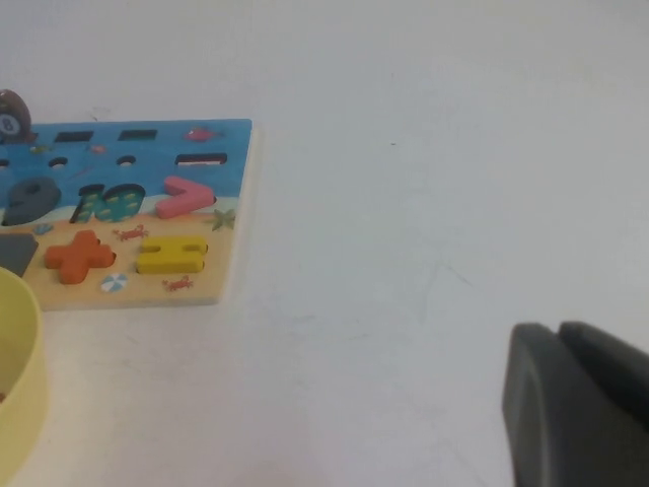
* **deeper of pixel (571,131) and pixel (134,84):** pixel (134,84)
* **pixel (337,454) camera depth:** 22.8cm
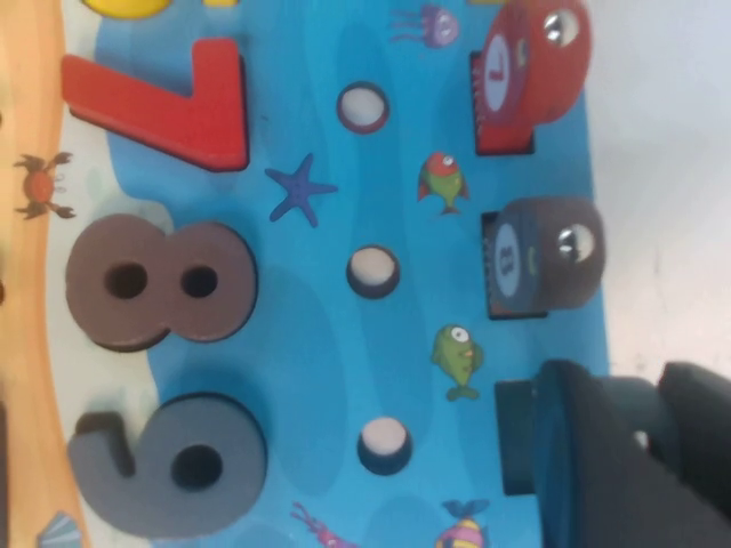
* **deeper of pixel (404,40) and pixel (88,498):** pixel (404,40)
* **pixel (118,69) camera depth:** 15.6cm
